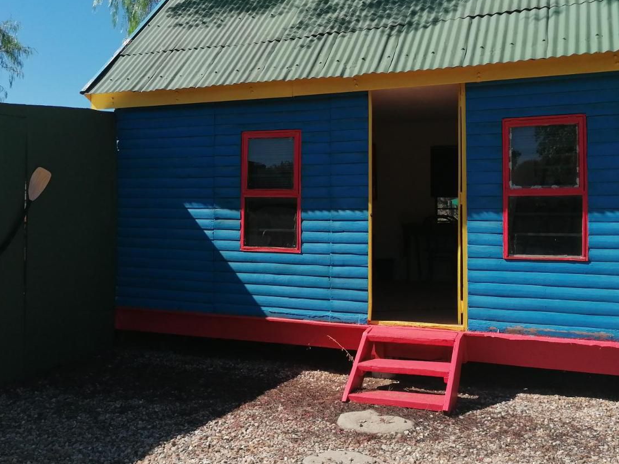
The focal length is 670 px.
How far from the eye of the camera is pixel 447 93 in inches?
277

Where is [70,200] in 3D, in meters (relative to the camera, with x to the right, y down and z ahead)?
(-2.41, -0.32, 6.73)

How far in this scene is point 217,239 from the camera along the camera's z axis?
7.00 m

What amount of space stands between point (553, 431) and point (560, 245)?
1.55 metres

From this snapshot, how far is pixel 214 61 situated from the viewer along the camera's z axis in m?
7.12

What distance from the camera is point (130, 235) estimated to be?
24.5 feet

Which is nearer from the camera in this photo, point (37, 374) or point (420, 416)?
point (420, 416)

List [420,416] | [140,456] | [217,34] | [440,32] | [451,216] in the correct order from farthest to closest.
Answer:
1. [451,216]
2. [217,34]
3. [440,32]
4. [420,416]
5. [140,456]

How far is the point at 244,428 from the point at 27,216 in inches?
115

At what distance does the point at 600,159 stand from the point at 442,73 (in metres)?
1.51

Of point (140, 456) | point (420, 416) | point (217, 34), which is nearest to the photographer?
point (140, 456)

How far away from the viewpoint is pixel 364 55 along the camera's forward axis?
6.35 metres

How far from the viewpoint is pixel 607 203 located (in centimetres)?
547

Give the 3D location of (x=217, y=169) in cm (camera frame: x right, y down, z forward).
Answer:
(-97, -65, 698)

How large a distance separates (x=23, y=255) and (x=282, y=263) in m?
2.43

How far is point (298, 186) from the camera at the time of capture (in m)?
6.63

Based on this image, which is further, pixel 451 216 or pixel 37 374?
pixel 451 216

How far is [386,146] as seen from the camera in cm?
1050

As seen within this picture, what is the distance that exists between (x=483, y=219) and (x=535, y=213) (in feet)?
1.42

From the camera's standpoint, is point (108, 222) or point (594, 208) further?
point (108, 222)

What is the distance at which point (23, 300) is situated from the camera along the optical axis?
20.3 feet

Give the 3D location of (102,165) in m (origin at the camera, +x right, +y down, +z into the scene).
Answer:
(-2.23, -0.72, 7.19)

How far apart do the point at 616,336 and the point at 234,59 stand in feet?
14.7
